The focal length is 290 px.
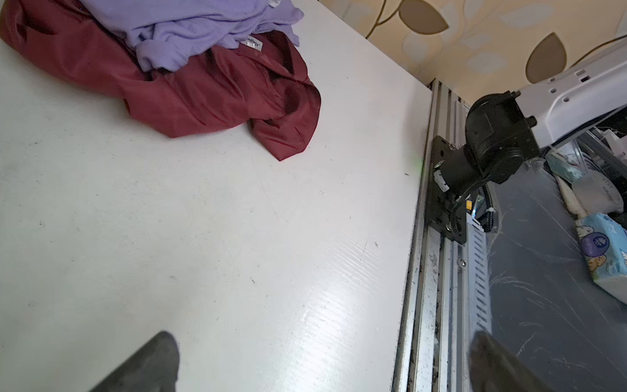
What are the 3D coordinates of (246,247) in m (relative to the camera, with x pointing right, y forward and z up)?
(-0.063, 0.288, -0.045)

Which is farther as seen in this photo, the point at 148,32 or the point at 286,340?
the point at 148,32

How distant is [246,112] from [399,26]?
0.478 meters

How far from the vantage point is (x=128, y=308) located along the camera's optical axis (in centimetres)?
22.8

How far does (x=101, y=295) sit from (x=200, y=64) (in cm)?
23.0

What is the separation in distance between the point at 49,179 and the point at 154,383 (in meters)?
0.238

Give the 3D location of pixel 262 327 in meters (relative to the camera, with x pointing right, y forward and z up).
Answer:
(-0.044, 0.261, -0.105)

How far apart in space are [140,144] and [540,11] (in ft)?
2.310

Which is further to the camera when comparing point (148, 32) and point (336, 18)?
point (336, 18)

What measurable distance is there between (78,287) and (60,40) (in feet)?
0.679

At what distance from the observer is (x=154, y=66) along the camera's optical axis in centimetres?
29.2

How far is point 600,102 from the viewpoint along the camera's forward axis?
320mm

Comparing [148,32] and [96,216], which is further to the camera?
[148,32]

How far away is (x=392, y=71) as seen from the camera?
0.591 m

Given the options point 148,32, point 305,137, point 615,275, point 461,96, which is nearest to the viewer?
point 148,32

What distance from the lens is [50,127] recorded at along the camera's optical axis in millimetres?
260

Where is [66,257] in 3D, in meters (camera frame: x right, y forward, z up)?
(-0.181, 0.226, -0.041)

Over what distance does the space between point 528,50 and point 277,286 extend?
0.665 m

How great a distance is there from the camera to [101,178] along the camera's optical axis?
10.22 inches

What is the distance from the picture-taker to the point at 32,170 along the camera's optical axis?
0.241 metres

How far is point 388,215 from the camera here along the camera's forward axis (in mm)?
392

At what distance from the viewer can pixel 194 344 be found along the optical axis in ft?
0.771

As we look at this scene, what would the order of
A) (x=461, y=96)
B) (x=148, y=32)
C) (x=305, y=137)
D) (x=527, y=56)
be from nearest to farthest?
(x=148, y=32)
(x=305, y=137)
(x=527, y=56)
(x=461, y=96)
